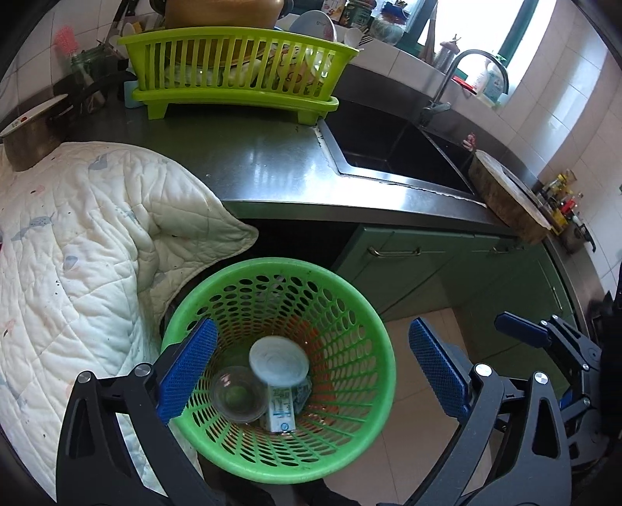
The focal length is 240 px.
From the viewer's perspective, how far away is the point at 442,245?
48.1 cm

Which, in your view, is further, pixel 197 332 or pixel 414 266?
pixel 414 266

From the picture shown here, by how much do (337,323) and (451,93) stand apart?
36.25 inches

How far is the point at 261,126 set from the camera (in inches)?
14.85

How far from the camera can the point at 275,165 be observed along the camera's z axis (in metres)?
0.320

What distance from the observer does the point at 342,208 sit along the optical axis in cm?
31.6

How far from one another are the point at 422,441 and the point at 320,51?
1.374m

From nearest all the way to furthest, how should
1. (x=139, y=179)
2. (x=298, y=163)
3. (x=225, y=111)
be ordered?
(x=139, y=179)
(x=298, y=163)
(x=225, y=111)

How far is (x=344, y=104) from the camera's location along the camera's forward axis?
0.623m

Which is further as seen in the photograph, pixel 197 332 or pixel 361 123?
pixel 361 123

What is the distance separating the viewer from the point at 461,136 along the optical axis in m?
0.831

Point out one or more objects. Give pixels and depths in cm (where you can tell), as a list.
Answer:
- blurred white round lid (279, 363): 33.0 cm
- clear plastic cup (237, 393)
- sink (393, 140): 75.7 cm
- quilted cloth (78, 234)
- green dish rack (237, 74): 30.3 cm
- green perforated waste basket (370, 313): 29.4 cm

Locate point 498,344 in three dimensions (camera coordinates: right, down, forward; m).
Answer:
(0.961, 0.482, 0.902)

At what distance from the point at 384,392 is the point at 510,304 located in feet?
3.539

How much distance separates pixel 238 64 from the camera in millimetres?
286

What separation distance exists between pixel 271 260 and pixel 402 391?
972mm

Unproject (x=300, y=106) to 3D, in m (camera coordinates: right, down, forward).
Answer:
(-0.022, -0.256, 0.368)

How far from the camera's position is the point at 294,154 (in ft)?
1.141
